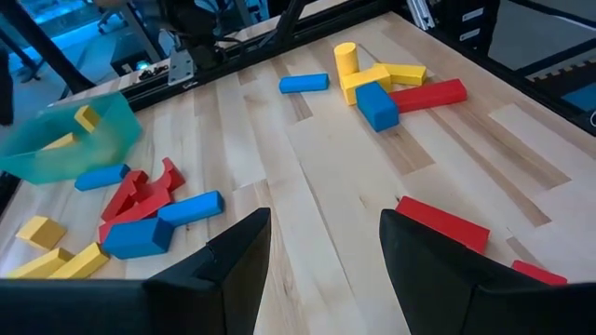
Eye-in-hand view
> To get to the red block at (470, 234), which way along the depth axis does the blue block at (377, 106) move, closer to the camera or farther from it?
closer
> Gripper stays still; the red block at (470, 234) moves. Left or right in the image to align?
left
> In the photo, does the blue block at (377, 106) sit to the right or to the left of the fingertips?
right
> Tell me: which way should the gripper move sideways to avoid the yellow block at (42, 266), left or right?
right
